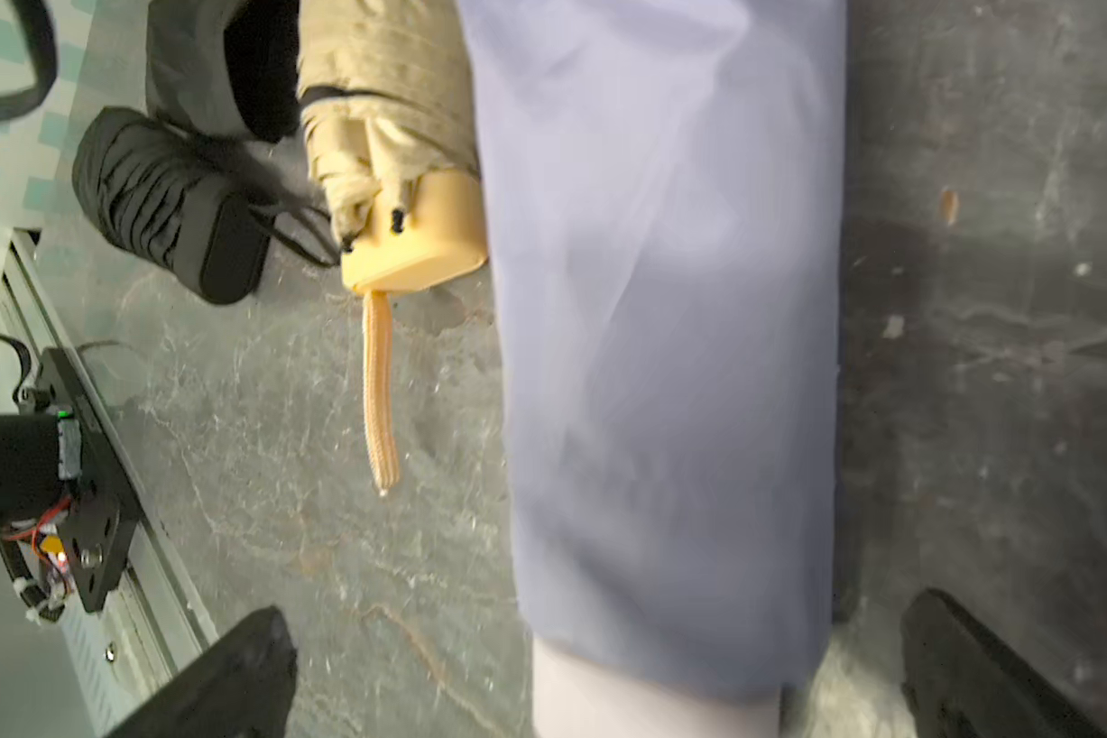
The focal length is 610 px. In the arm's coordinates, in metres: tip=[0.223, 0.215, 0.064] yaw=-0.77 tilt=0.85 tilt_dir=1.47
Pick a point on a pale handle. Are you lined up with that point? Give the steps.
Pale handle: at (656, 733)
Going straight down, the gripper lands at: (735, 582)
Offset right in the picture ≈ -0.005 m
Offset up in the picture ≈ -0.022 m
Picture right, in the arm's axes = (cos(yaw), sin(yaw)) = (cos(-0.77), sin(-0.77)) = (0.718, -0.696)
Picture up, in the arm's axes = (-sin(yaw), cos(yaw)) = (0.696, 0.718)
Move = offset right × picture right + offset up × picture up = -0.005 × (0.718, -0.696) + (-0.022) × (0.696, 0.718) = (-0.019, -0.012) m
Target = tip + move = (0.223, 0.215) + (-0.019, -0.012) = (0.204, 0.203) m
Distance to move = √((-0.019)² + (-0.012)²) = 0.022 m
Lined up (within 0.02 m)? 0.022 ≥ 0.02, so no
